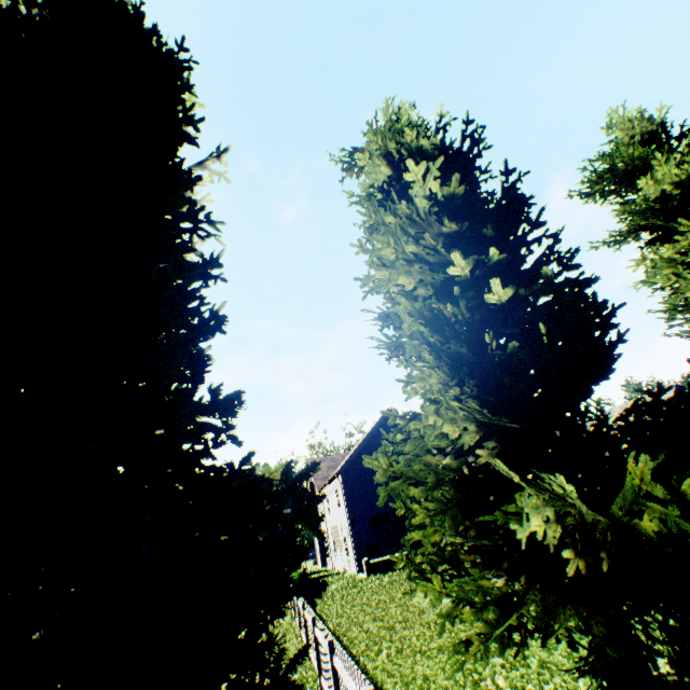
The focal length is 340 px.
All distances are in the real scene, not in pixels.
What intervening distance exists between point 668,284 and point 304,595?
1231 centimetres

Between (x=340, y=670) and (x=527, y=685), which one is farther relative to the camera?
(x=527, y=685)

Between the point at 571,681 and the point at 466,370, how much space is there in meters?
5.29

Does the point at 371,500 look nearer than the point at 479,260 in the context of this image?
No

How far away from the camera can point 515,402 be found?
4.93 m

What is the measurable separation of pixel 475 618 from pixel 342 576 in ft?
81.5

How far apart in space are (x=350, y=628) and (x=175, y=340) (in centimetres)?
1198

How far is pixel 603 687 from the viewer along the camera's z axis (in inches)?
151

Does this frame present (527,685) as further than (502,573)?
Yes

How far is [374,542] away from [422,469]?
2351 centimetres

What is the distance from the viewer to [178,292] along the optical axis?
3.67 metres

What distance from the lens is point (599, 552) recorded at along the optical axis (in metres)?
3.39

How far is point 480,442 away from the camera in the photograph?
17.8 ft

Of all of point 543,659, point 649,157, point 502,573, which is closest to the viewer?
point 502,573

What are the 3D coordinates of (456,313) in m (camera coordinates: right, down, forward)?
(1.71, -0.49, 5.30)

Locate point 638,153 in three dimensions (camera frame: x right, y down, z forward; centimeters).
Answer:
(1009, -657, 1185)

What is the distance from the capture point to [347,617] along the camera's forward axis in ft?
41.7

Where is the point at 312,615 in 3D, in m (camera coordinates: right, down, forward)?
(-0.73, 6.00, 7.66)

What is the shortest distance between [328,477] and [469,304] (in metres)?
35.5

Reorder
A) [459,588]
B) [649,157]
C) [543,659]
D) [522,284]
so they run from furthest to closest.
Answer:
[649,157]
[543,659]
[522,284]
[459,588]

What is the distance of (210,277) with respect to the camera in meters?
4.99

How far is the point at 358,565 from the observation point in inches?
950

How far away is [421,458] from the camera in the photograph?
198 inches
